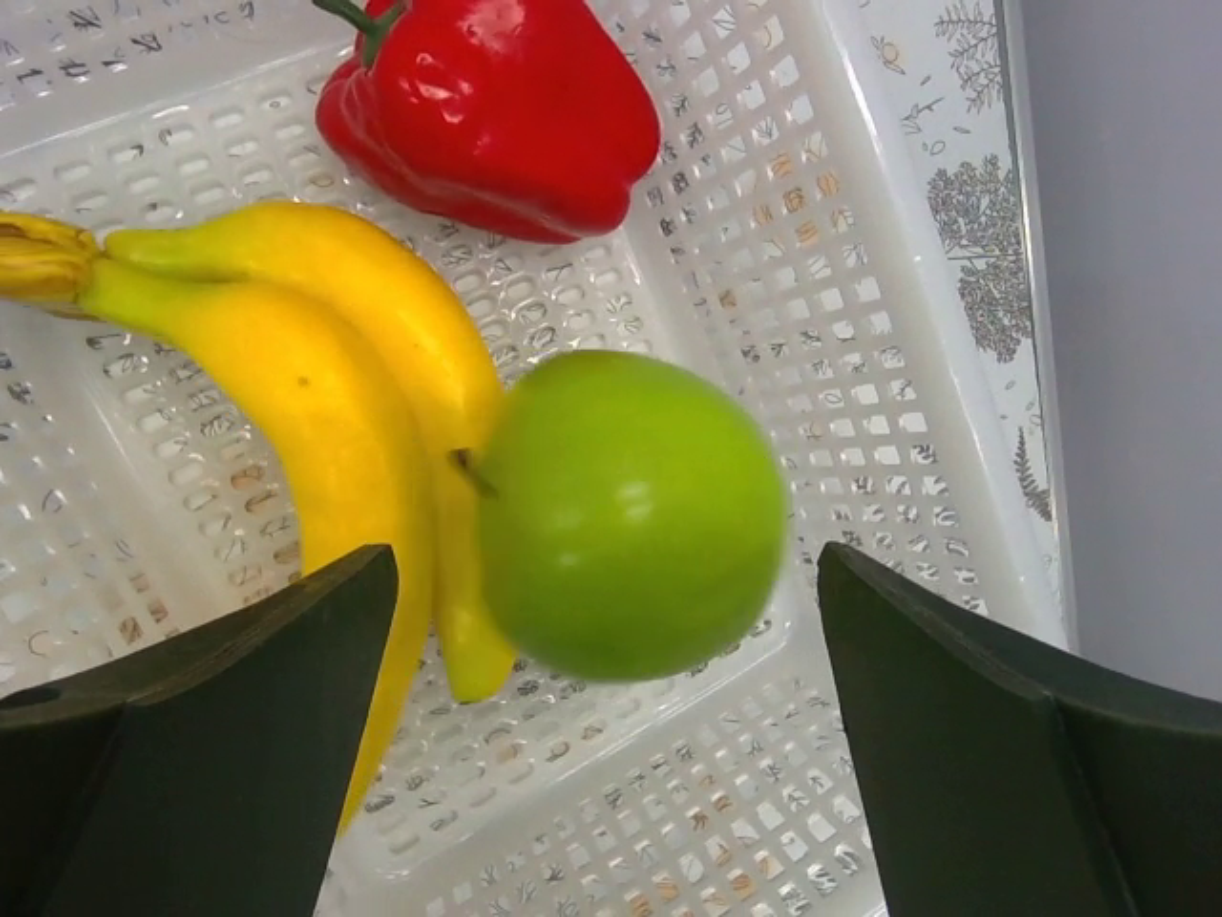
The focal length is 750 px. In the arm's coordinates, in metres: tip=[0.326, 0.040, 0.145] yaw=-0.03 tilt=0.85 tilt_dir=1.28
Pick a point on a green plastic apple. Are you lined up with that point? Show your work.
Green plastic apple: at (631, 512)
Where the gripper would land, going straight down: (566, 537)
Gap right in the picture ≈ 0.015 m
Gap up in the picture ≈ 0.005 m
Picture right, in the arm's axes = (cos(yaw), sin(yaw)) = (cos(-0.03), sin(-0.03)) = (1.000, -0.030)
Picture up, in the arm's axes = (-sin(yaw), cos(yaw)) = (0.030, 1.000)
Move = gap right × picture right + gap up × picture up = 0.015 × (1.000, -0.030) + 0.005 × (0.030, 1.000) = (0.015, 0.005) m
New position = tip + move = (0.326, 0.040) + (0.015, 0.005) = (0.341, 0.045) m
Distance to move = √(0.015² + 0.005²) = 0.016 m
Lined up (within 0.02 m)? 0.016 < 0.02, so yes
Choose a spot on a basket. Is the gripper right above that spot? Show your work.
Basket: at (915, 285)
Where the gripper would land, going straight down: (566, 537)
Gap right in the picture ≈ 0.096 m
Gap up in the picture ≈ 0.065 m
Picture right, in the arm's axes = (cos(yaw), sin(yaw)) = (cos(-0.03), sin(-0.03)) = (1.000, -0.030)
Picture up, in the arm's axes = (-sin(yaw), cos(yaw)) = (0.030, 1.000)
Move = gap right × picture right + gap up × picture up = 0.096 × (1.000, -0.030) + 0.065 × (0.030, 1.000) = (0.098, 0.062) m
New position = tip + move = (0.326, 0.040) + (0.098, 0.062) = (0.424, 0.102) m
Distance to move = √(0.098² + 0.062²) = 0.116 m
Lined up (within 0.02 m)? 0.116 ≥ 0.02, so no
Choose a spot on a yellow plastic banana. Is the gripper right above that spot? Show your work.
Yellow plastic banana: at (306, 363)
Where the gripper would land, going straight down: (566, 537)
Gap right in the picture ≈ -0.061 m
Gap up in the picture ≈ 0.042 m
Picture right, in the arm's axes = (cos(yaw), sin(yaw)) = (cos(-0.03), sin(-0.03)) = (1.000, -0.030)
Picture up, in the arm's axes = (-sin(yaw), cos(yaw)) = (0.030, 1.000)
Move = gap right × picture right + gap up × picture up = -0.061 × (1.000, -0.030) + 0.042 × (0.030, 1.000) = (-0.060, 0.044) m
New position = tip + move = (0.326, 0.040) + (-0.060, 0.044) = (0.266, 0.084) m
Distance to move = √((-0.060)² + 0.044²) = 0.074 m
Lined up (within 0.02 m)? 0.074 ≥ 0.02, so no
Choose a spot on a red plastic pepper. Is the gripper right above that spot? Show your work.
Red plastic pepper: at (493, 113)
Where the gripper would land, going straight down: (566, 537)
Gap right in the picture ≈ -0.014 m
Gap up in the picture ≈ 0.108 m
Picture right, in the arm's axes = (cos(yaw), sin(yaw)) = (cos(-0.03), sin(-0.03)) = (1.000, -0.030)
Picture up, in the arm's axes = (-sin(yaw), cos(yaw)) = (0.030, 1.000)
Move = gap right × picture right + gap up × picture up = -0.014 × (1.000, -0.030) + 0.108 × (0.030, 1.000) = (-0.011, 0.108) m
New position = tip + move = (0.326, 0.040) + (-0.011, 0.108) = (0.315, 0.148) m
Distance to move = √((-0.011)² + 0.108²) = 0.109 m
Lined up (within 0.02 m)? 0.109 ≥ 0.02, so no
